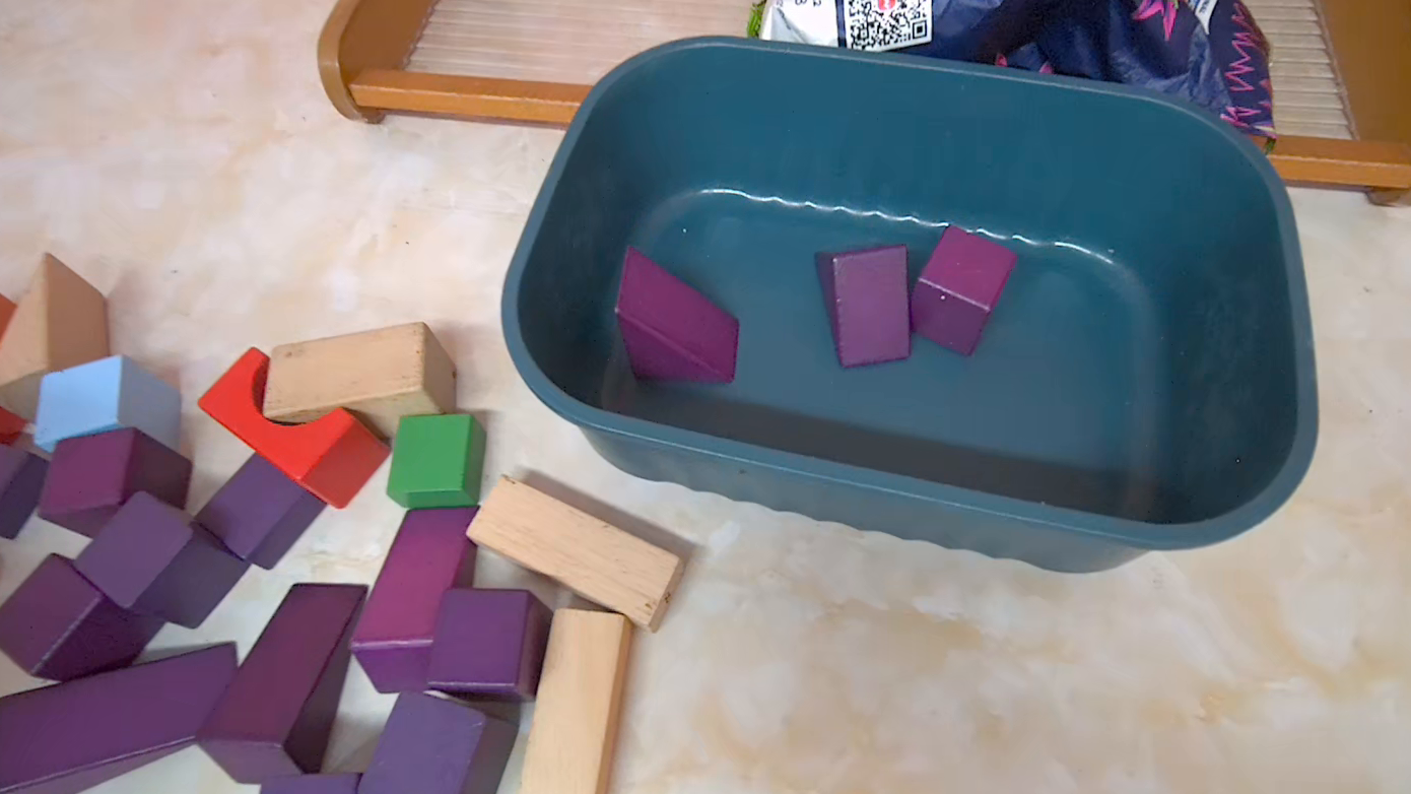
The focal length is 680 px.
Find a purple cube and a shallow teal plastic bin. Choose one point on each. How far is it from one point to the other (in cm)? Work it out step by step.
Purple cube: at (963, 277), depth ≈ 26.1 cm
Shallow teal plastic bin: at (1119, 434), depth ≈ 26.2 cm
Offset in the image plane ≈ 8.2 cm
Depth offset = 26.2 - 26.1 = 0.1 cm
Total distance = √(offset in the image plane² + depth offset²) = √(8.2² + 0.1²) = 8.2 cm
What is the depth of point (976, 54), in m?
0.271
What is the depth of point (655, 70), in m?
0.268
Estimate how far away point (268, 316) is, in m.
0.308
